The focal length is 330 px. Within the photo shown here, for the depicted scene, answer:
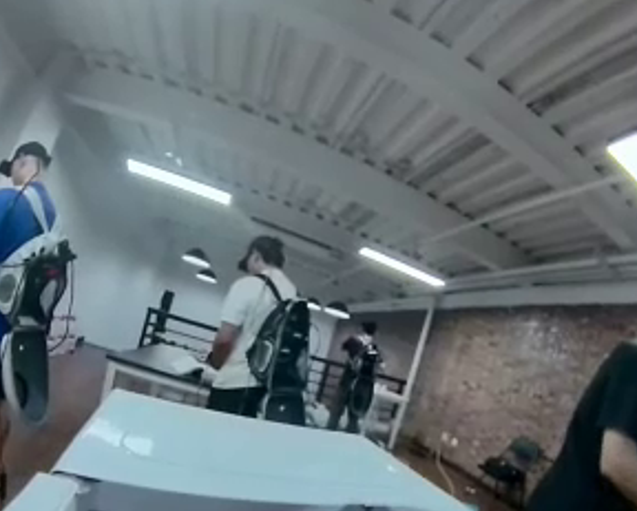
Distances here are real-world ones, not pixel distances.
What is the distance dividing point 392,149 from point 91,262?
4138mm

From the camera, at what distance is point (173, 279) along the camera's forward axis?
15.079ft

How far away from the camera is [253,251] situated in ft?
5.622

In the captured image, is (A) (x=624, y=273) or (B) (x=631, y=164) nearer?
(B) (x=631, y=164)

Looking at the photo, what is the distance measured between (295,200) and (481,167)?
8.489ft

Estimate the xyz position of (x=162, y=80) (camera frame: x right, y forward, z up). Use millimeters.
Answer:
(-1370, 2885, 1594)

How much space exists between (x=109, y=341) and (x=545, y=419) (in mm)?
5630

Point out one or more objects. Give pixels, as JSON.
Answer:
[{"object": "microwave", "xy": [224, 459]}]

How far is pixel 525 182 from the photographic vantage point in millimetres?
2577

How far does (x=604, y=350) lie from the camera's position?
249.2cm

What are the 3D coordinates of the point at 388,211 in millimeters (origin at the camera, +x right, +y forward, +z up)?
(661, 3251, 440)

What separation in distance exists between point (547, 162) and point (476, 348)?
113.29 inches

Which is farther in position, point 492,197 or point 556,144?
point 492,197

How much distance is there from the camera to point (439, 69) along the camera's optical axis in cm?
172.7

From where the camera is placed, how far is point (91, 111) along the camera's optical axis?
3390 millimetres

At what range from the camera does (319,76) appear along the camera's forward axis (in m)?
2.392

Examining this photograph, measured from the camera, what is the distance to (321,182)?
10.339ft

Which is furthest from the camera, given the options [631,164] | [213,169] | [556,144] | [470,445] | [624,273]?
[213,169]
